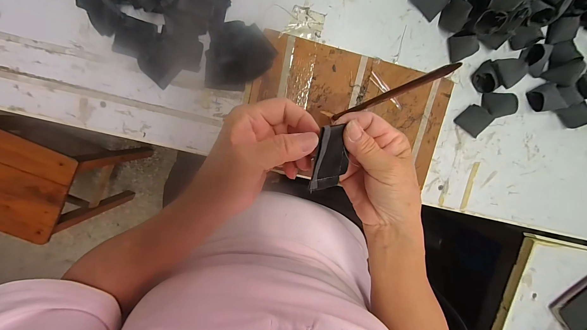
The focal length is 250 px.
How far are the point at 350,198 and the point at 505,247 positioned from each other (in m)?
0.409

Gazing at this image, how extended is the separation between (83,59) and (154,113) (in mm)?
110

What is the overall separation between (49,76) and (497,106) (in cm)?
60.9

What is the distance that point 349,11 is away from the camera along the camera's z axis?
34.0 centimetres

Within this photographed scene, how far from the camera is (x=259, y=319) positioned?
0.637 ft

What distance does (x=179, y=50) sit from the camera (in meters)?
0.326

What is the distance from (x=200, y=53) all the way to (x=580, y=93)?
1.791ft

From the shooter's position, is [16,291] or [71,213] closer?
[16,291]

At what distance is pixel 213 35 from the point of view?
0.323m

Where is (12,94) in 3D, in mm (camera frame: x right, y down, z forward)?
(-362, -92, 321)

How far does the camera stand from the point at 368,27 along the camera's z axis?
0.345 meters

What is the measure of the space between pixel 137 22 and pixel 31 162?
0.581 metres

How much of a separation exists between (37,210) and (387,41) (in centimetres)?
88.7

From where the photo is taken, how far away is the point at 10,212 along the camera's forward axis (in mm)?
625

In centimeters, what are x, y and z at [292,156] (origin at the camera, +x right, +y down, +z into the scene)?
(-0.1, -0.6, 17.0)

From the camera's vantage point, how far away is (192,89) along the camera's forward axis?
337mm

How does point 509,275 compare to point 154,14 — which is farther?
point 509,275

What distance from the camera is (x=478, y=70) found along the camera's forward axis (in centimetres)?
35.7

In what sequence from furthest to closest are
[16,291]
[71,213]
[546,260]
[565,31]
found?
[71,213] > [546,260] > [565,31] > [16,291]

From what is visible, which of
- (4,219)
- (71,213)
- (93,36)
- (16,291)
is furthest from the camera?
(71,213)

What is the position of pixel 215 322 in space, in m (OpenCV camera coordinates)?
(-0.057, 0.115, 0.182)

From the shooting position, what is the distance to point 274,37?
0.324 metres

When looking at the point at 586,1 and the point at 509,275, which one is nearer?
the point at 586,1
